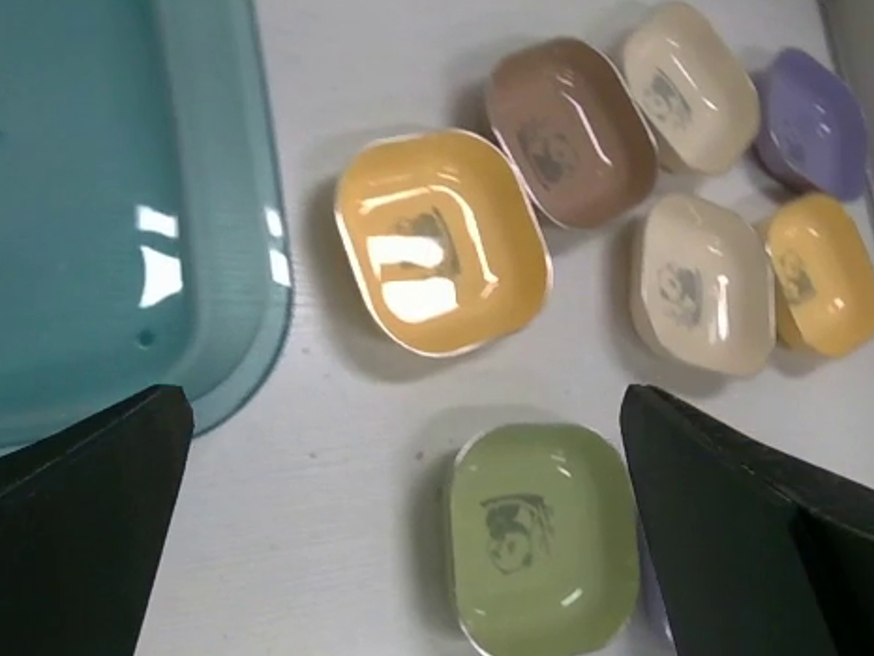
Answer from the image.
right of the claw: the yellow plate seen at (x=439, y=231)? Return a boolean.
true
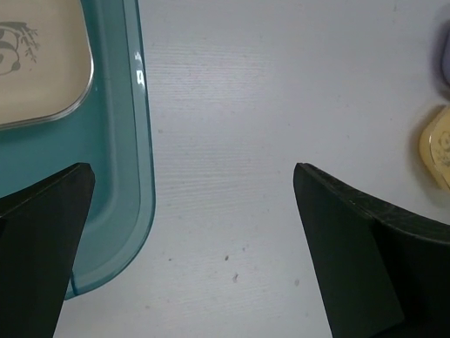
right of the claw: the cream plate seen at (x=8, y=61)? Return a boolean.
false
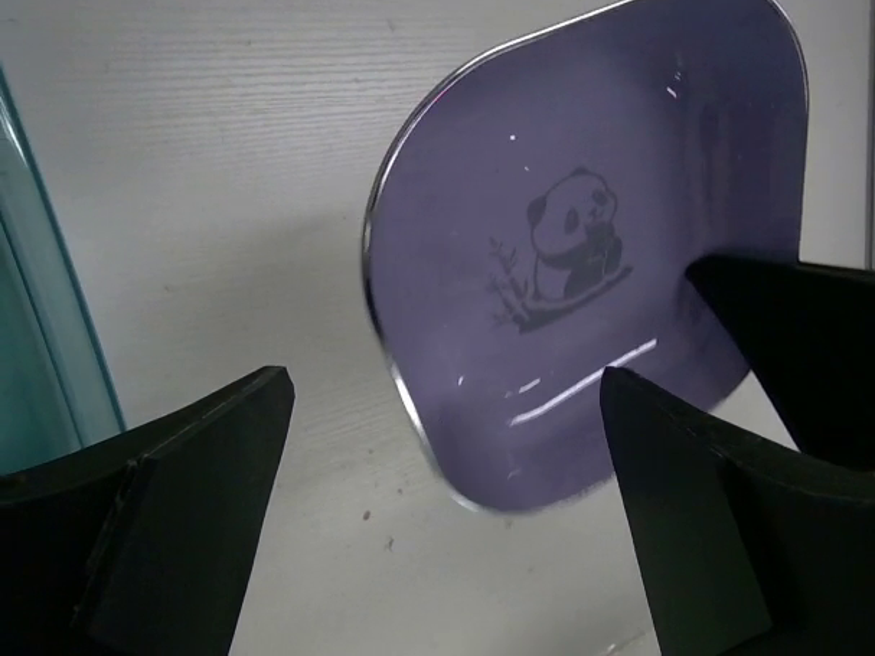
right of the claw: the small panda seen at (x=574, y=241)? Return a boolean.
true
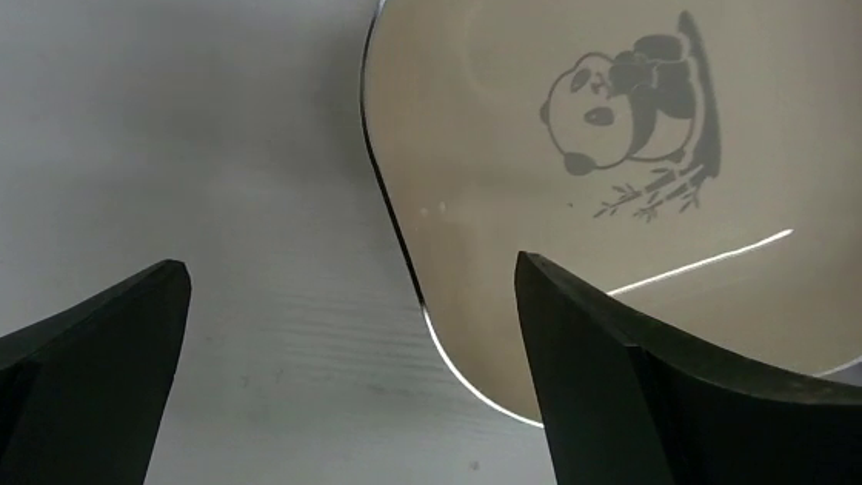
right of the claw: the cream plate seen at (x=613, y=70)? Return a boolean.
true
